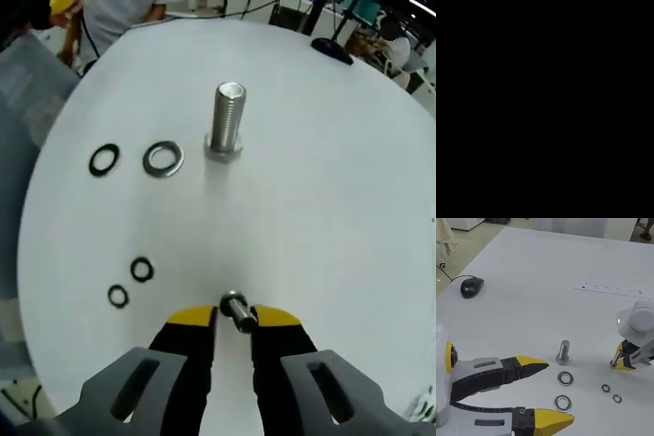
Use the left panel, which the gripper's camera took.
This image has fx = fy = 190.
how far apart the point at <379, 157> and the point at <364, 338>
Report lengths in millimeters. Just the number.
219

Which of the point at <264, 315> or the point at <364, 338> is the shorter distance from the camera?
point at <264, 315>

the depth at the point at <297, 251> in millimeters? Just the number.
141

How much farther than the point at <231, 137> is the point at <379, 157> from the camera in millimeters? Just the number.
45

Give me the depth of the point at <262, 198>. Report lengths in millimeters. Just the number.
150

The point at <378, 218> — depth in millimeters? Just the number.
154

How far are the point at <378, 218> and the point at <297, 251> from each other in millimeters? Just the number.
113

